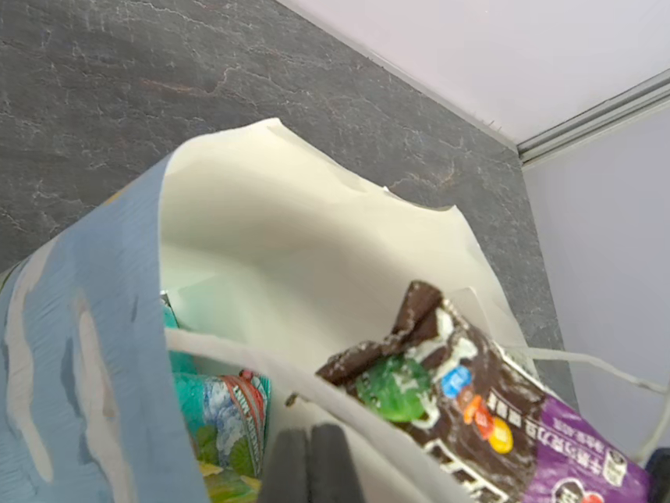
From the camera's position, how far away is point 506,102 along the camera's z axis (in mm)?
870

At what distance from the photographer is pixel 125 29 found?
448 mm

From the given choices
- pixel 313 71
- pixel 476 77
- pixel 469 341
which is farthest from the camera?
pixel 476 77

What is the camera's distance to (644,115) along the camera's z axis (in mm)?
854

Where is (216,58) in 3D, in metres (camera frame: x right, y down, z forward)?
(-0.123, -0.187, 0.515)

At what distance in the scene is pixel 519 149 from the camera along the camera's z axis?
97.7 centimetres

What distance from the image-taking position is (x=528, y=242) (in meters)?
0.871

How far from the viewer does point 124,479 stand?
144 millimetres

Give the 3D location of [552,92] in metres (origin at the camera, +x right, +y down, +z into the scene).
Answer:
(0.351, -0.246, 0.857)

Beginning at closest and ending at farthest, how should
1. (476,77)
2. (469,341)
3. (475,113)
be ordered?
(469,341), (476,77), (475,113)

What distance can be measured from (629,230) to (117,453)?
87.1 centimetres

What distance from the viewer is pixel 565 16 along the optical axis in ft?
2.347

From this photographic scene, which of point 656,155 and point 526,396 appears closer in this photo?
point 526,396

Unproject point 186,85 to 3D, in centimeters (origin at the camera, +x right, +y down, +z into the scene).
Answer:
(-14.4, -15.0, 48.0)

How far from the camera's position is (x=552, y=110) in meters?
0.902

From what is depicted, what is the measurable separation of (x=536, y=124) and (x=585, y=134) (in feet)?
0.256

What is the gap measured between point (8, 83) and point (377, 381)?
35.6 cm

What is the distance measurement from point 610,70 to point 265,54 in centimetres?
56.6

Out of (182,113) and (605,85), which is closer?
(182,113)

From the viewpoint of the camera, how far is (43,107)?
37.8cm

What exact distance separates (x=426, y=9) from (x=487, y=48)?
12.6 centimetres

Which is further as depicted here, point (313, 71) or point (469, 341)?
point (313, 71)
